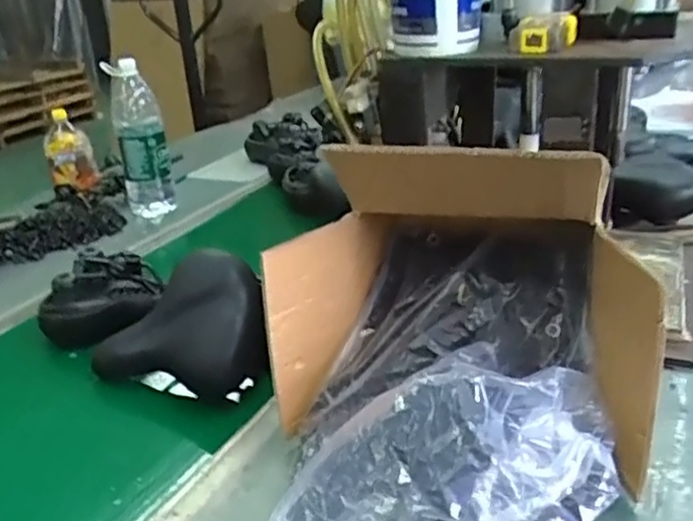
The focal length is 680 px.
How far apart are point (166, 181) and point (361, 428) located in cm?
101.9

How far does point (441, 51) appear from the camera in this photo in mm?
826

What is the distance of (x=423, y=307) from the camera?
0.74m

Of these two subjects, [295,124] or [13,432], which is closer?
[13,432]

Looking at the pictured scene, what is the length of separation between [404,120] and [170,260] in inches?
29.80

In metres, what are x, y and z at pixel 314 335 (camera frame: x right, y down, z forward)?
(-0.034, 0.079, 0.712)

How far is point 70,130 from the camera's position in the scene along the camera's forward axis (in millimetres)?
1598

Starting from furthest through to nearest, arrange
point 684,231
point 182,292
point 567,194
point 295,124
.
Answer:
point 295,124 > point 684,231 > point 182,292 > point 567,194

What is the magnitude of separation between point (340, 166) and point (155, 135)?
88.9cm

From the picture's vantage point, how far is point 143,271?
1.04 meters

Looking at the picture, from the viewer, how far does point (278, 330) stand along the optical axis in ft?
2.25

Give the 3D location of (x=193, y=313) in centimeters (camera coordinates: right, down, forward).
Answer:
(-19.1, 6.6, 84.7)

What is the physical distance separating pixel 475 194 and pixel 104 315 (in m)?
0.64

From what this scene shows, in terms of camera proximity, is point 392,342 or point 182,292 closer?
point 392,342

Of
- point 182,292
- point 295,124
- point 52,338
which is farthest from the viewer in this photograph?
point 295,124

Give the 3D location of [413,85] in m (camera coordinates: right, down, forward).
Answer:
(0.086, -0.222, 0.863)

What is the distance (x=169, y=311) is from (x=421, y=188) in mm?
387

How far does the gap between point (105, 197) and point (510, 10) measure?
3.546 ft

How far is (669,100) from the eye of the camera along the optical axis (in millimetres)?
2252

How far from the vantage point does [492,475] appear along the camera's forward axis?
0.51 metres

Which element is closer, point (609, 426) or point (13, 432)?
point (609, 426)

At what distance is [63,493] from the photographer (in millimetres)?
914

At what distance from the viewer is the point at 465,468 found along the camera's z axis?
50.5 centimetres
